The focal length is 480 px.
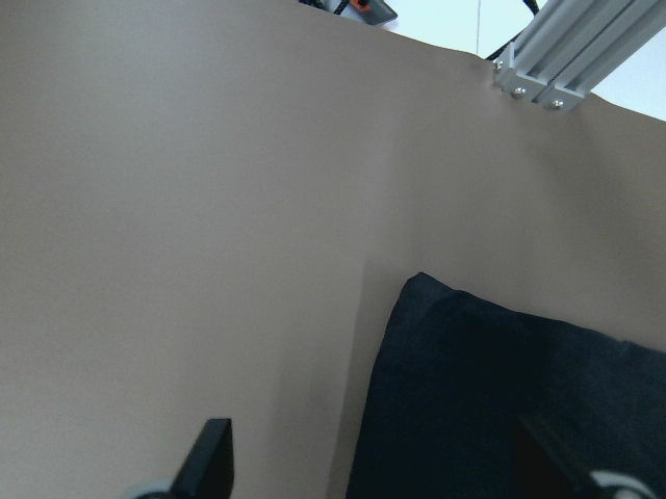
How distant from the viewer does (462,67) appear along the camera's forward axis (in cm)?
38.4

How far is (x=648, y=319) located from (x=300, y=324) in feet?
0.83

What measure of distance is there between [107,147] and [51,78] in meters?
0.06

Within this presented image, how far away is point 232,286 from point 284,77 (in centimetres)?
15.6

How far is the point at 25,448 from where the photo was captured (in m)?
0.23

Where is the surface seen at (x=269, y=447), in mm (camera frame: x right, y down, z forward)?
(-34, 104, 257)

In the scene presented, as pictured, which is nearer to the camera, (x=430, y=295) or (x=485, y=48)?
(x=430, y=295)

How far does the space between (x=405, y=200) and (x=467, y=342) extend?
102 mm

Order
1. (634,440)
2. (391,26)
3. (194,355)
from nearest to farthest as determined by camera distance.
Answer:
(194,355)
(634,440)
(391,26)

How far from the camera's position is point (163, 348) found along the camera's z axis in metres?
0.26

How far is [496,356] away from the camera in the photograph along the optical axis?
29.9 cm

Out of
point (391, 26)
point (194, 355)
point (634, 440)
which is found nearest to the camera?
point (194, 355)

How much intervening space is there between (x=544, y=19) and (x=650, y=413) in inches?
10.69

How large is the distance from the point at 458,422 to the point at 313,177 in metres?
0.17

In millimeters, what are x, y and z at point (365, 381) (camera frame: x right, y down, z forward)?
(19, 75, 282)

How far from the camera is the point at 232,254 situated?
288 millimetres

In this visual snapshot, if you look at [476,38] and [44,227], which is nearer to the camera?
[44,227]

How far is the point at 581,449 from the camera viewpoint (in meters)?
0.29

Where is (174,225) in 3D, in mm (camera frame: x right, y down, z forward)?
(-94, -16, 285)

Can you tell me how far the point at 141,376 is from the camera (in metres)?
0.25

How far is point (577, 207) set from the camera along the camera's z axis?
1.199 ft

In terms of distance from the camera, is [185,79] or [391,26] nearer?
[185,79]

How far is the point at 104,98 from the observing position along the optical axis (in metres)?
0.30
